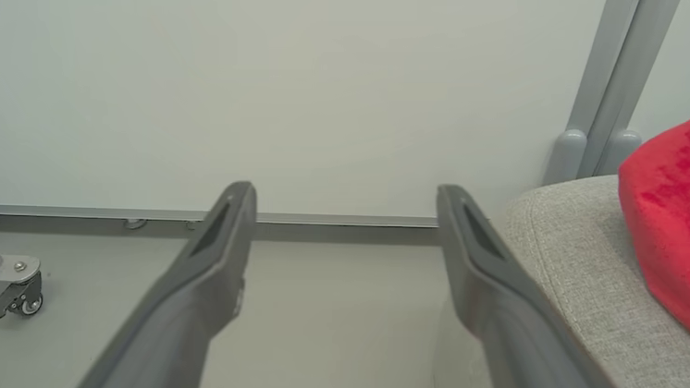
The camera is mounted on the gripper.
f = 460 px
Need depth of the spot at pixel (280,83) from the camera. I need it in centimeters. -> About 56.4 centimeters
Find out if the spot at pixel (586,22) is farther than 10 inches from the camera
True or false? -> True
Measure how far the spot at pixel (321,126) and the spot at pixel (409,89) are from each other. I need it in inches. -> About 4.9 inches
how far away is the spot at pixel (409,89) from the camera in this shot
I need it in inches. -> About 22.3 inches
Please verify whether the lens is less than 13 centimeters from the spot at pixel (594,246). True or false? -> False
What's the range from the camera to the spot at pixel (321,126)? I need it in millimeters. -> About 601 millimeters
